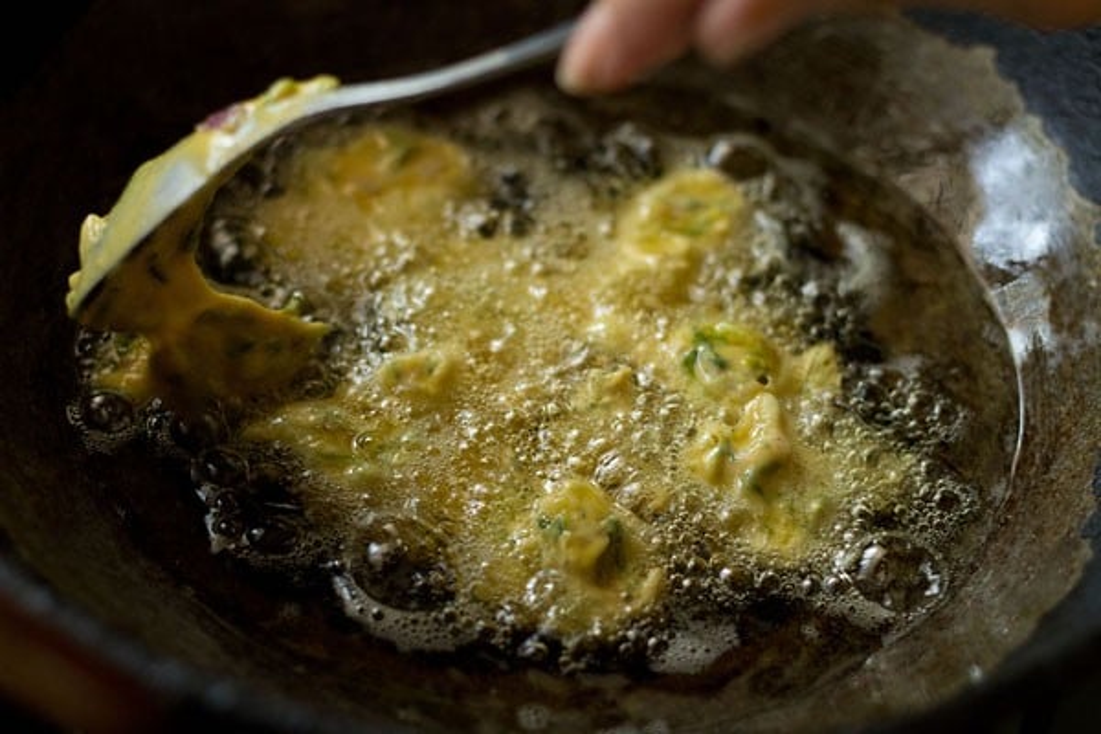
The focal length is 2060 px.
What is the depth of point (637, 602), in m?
0.500
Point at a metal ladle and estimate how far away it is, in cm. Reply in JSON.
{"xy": [232, 145], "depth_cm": 50.8}
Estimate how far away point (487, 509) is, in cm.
51.5
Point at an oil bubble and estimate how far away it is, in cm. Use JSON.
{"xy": [898, 575], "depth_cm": 51.6}
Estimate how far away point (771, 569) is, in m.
0.511
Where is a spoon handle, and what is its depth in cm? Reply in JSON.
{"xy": [450, 74], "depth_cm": 50.7}
